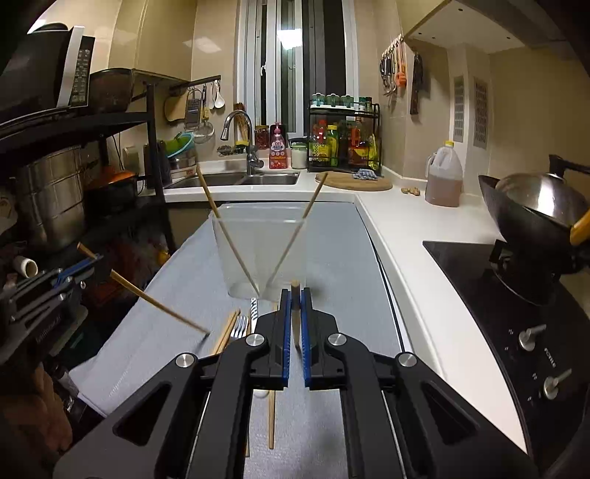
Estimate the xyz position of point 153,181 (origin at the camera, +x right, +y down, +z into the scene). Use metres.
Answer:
(-0.600, -0.257, 0.807)

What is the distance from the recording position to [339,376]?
6.5 centimetres

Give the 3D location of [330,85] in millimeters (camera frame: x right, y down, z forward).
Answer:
(224, -983, 1173)

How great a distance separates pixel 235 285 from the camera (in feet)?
1.286

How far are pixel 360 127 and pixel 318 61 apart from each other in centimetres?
56.2

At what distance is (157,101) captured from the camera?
42.42 inches

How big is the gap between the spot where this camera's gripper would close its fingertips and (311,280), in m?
0.311

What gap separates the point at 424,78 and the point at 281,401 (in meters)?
1.114

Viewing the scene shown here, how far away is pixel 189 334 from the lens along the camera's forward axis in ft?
1.008

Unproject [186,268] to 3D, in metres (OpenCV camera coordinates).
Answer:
(-0.247, 0.062, 0.472)

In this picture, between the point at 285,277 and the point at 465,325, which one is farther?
the point at 285,277

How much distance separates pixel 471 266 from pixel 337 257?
0.986ft

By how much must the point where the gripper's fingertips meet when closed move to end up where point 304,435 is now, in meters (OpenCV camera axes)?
(0.010, 0.176, 0.049)

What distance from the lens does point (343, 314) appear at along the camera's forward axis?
35.1 cm

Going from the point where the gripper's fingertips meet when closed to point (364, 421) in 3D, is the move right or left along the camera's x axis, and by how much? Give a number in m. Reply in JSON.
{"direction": "right", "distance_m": 0.017}

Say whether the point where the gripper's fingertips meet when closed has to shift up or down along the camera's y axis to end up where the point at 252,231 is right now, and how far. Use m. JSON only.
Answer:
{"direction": "up", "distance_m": 0.051}

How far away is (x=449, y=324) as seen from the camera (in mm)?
243

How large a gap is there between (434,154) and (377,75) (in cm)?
70.1

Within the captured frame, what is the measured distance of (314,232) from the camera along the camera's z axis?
0.621 meters

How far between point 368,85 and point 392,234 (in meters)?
1.106

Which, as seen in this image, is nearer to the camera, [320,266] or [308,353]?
[308,353]

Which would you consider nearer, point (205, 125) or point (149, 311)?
point (149, 311)

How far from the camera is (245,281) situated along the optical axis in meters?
0.383

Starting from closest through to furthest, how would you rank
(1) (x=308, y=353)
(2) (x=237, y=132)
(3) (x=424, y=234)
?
(1) (x=308, y=353), (3) (x=424, y=234), (2) (x=237, y=132)

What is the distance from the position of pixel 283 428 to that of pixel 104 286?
2.679 ft

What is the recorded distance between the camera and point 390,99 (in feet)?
2.917

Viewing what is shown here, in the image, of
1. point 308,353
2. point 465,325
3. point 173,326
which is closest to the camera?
point 308,353
